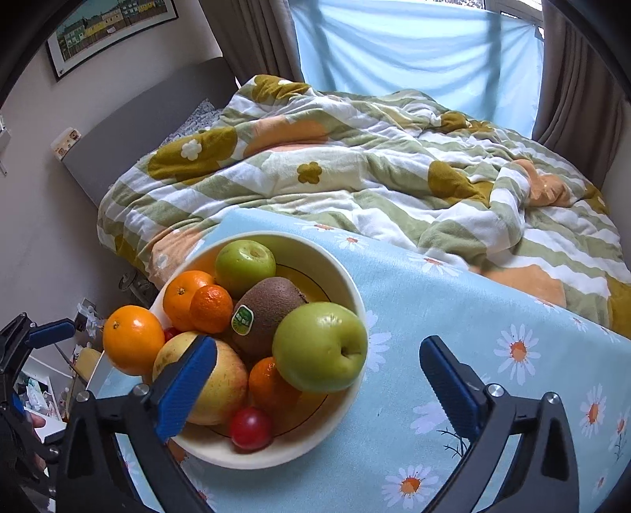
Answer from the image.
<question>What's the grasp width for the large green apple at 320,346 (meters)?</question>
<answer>approximately 0.054 m</answer>
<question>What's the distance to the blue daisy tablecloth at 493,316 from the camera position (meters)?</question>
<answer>approximately 0.170 m</answer>
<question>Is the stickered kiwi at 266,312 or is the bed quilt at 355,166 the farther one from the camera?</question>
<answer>the bed quilt</answer>
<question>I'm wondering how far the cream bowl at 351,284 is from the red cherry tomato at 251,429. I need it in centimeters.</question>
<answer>approximately 12.3 cm</answer>
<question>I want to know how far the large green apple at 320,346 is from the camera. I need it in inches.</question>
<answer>approximately 4.8 in</answer>
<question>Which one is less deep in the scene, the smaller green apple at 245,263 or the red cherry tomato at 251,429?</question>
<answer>the red cherry tomato</answer>
